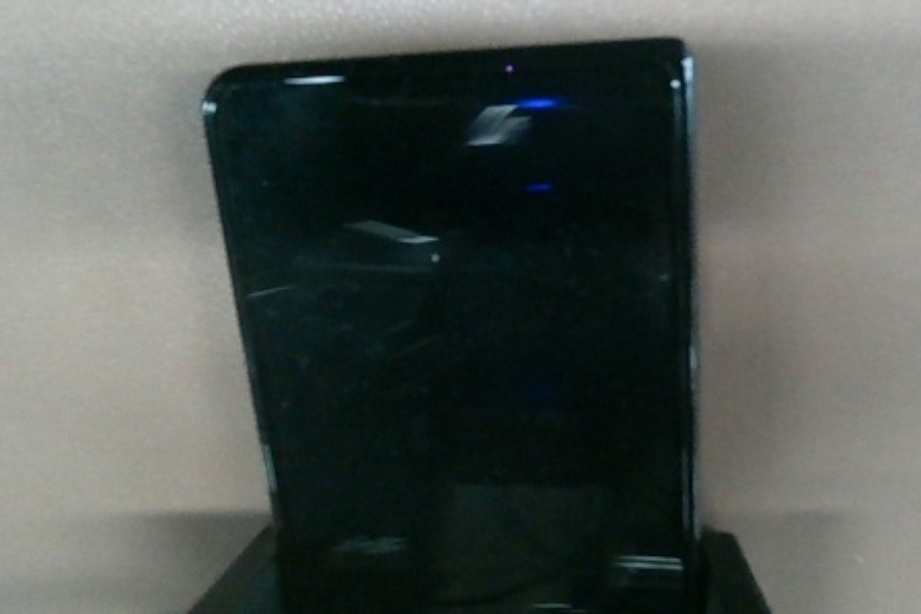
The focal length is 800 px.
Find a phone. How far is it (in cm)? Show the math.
Position in the image: (459, 235)
Edges: (258, 422), (691, 395)
Size in the image = √((691 - 258)² + (422 - 395)²) = 434 px
True size ≈ 6.8 cm
Depth = focal length × true size / size in the image = 800 × 6.8 / 434 = 12.5 cm
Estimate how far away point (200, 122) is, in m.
0.122
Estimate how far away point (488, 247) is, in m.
0.117
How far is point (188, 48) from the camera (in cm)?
11.8
